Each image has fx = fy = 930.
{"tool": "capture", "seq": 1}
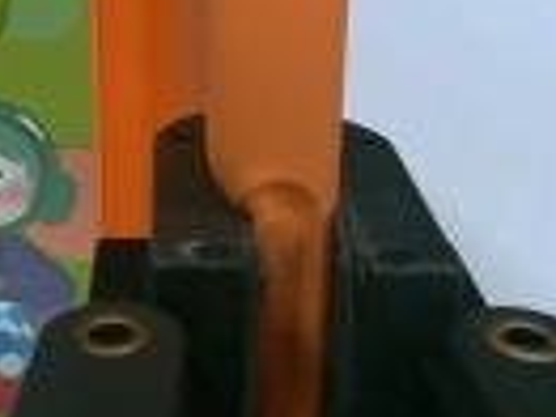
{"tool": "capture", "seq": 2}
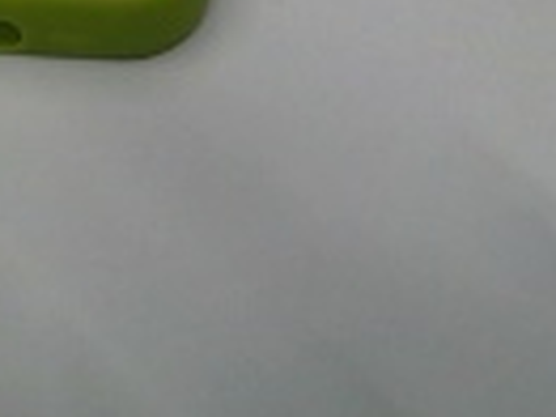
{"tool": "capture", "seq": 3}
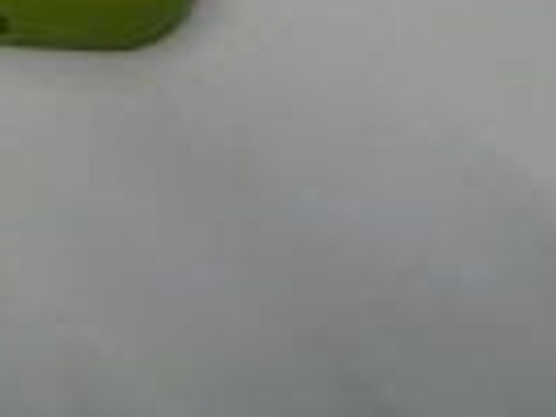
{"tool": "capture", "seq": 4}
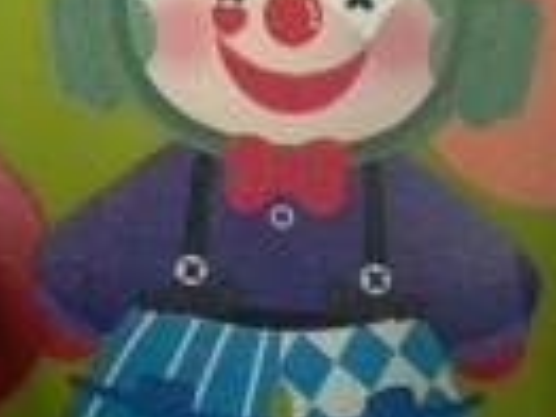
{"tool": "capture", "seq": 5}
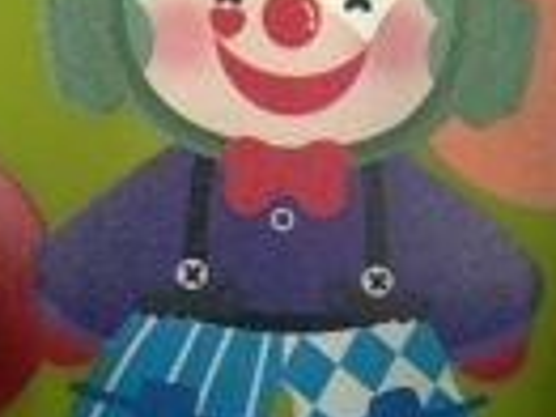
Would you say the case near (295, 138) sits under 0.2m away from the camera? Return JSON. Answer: {"value": true}
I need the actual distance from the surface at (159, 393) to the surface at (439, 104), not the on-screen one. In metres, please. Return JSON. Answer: {"value_m": 0.035}
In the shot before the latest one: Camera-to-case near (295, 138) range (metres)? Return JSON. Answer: {"value_m": 0.080}
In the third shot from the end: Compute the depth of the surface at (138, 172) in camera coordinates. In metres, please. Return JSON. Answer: {"value_m": 0.146}
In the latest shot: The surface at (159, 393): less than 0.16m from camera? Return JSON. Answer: {"value": true}
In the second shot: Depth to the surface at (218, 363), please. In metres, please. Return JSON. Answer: {"value_m": 0.133}
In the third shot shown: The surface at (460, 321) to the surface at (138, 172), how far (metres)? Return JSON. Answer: {"value_m": 0.054}
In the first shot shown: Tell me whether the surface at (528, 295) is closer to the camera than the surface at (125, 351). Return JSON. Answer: {"value": false}
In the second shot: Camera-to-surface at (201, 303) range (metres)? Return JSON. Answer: {"value_m": 0.137}
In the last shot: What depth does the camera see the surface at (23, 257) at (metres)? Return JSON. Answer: {"value_m": 0.078}
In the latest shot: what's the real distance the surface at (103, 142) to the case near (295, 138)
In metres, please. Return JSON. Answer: {"value_m": 0.017}
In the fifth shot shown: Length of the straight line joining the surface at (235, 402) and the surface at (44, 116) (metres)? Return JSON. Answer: {"value_m": 0.029}
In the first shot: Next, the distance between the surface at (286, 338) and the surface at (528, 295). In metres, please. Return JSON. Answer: {"value_m": 0.163}
